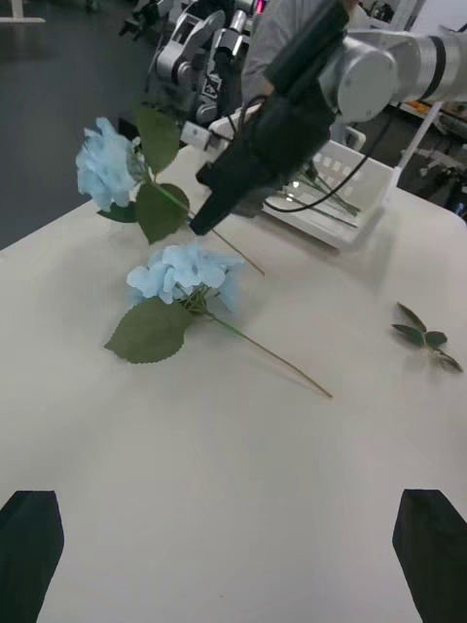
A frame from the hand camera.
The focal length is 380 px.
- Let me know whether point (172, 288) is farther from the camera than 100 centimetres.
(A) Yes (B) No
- B
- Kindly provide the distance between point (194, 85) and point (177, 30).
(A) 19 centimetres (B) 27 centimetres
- B
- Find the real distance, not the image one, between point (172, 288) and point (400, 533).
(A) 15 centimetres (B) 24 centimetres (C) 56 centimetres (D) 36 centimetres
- D
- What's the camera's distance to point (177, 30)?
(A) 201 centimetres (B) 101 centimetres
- A
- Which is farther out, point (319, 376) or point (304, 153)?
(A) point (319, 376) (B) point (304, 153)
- A
